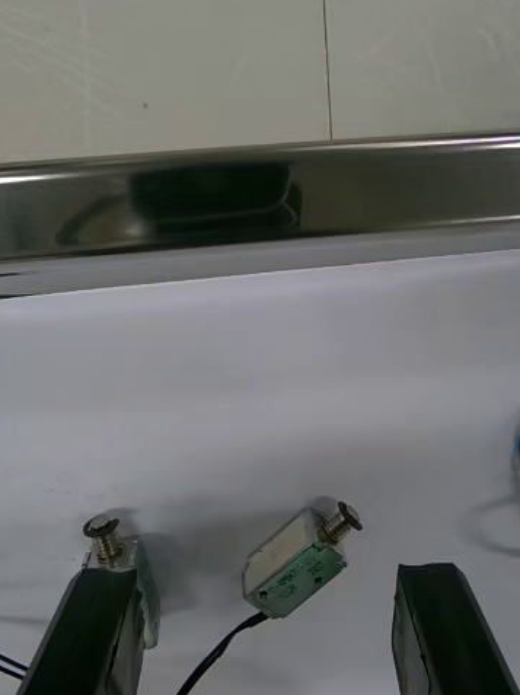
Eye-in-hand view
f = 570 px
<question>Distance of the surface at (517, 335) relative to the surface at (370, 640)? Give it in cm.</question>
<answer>~8.3 centimeters.</answer>
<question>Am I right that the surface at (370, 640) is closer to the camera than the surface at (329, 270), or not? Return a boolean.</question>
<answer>False</answer>
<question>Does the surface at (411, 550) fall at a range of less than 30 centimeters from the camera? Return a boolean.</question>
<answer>True</answer>
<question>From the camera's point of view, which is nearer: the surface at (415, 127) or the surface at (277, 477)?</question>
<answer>The surface at (415, 127).</answer>
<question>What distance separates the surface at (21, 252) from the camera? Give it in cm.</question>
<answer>~7.6 centimeters.</answer>
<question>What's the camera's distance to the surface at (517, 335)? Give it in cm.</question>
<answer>~11.6 centimeters.</answer>
